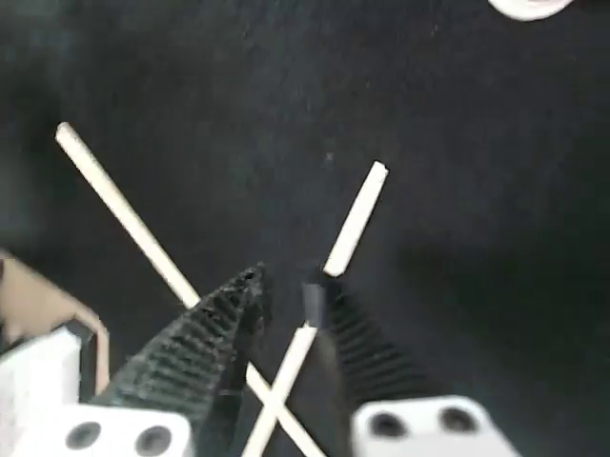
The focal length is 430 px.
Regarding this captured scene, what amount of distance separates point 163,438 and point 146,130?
0.143 m

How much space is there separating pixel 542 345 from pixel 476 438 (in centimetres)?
12.5

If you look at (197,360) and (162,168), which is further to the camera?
(162,168)

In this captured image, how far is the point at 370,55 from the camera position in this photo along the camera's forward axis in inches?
6.77

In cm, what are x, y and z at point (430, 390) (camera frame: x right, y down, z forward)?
(2.6, 3.3, 8.6)

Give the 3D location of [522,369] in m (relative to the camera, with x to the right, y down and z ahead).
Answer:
(0.092, 0.061, 0.181)

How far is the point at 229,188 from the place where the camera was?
0.187 meters

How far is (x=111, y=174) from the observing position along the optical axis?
0.193 meters

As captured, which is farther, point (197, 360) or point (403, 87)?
point (403, 87)

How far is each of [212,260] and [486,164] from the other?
12.2 cm

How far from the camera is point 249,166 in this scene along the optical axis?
18.4 cm

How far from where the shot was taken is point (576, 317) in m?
0.175

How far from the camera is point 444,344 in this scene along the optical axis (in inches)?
7.22

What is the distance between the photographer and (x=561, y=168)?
0.169 meters

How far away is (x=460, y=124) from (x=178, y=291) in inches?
5.50

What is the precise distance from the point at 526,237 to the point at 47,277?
212 mm

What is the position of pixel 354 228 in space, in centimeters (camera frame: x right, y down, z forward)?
(2.3, 0.2, 18.3)

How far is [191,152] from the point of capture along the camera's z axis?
0.612ft

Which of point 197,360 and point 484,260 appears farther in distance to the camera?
point 484,260

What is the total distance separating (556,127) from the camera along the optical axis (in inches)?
6.60
